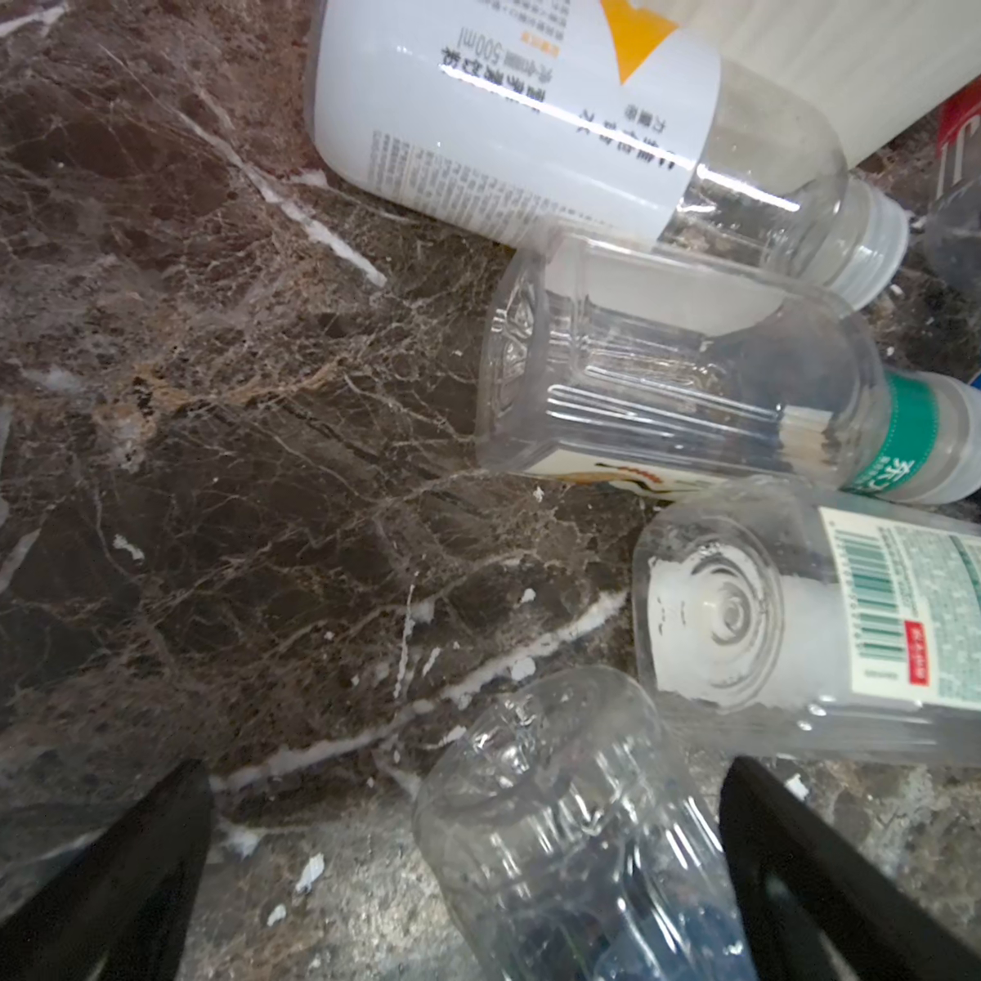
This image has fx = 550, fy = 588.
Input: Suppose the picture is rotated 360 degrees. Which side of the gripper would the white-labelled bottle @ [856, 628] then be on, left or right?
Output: right
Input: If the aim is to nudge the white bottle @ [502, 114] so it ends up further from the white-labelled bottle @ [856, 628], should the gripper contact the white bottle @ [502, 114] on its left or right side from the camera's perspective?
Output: right
